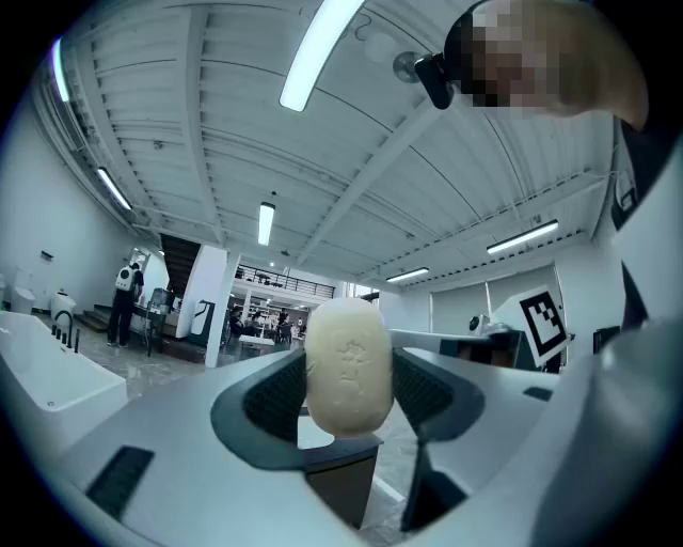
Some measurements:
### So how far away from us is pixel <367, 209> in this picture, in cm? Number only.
218.0

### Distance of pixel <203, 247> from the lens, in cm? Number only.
316.3

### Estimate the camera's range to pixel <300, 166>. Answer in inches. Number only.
62.5

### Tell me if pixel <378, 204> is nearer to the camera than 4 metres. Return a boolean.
true

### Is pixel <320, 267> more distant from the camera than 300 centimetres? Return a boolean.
true

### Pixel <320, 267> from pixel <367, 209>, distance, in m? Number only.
2.525

